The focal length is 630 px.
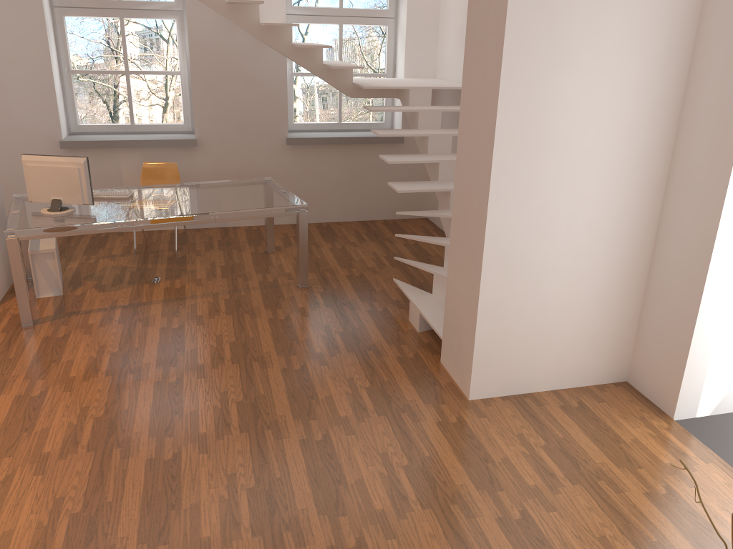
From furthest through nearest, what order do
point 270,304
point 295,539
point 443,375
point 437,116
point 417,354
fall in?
point 437,116 > point 270,304 > point 417,354 > point 443,375 > point 295,539

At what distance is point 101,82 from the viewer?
8.23 metres

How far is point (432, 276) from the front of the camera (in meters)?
5.90

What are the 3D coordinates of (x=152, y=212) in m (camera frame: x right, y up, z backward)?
(-1.67, 0.48, -4.95)

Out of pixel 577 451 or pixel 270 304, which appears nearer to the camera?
pixel 577 451

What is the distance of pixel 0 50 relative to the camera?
6.03 meters

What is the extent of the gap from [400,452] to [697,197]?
214cm

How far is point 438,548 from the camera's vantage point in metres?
2.79

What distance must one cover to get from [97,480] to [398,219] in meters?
5.12

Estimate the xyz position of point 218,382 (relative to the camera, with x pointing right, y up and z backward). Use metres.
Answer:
(-0.94, -0.69, -4.05)

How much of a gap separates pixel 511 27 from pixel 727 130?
1237 millimetres

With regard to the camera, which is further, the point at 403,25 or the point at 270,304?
the point at 403,25

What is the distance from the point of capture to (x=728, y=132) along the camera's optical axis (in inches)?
128

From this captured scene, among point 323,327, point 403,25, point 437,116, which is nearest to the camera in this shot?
point 323,327

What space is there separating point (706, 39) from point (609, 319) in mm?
1669

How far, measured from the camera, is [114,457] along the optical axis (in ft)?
10.9

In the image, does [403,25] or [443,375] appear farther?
[403,25]

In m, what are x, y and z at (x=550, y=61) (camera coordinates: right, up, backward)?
(0.95, 1.10, -3.27)

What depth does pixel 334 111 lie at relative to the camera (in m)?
9.11

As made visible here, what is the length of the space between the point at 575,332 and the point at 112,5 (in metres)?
5.53

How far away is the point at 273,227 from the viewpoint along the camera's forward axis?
249 inches

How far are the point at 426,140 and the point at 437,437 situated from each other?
9.74ft

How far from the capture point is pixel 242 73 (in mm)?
6636
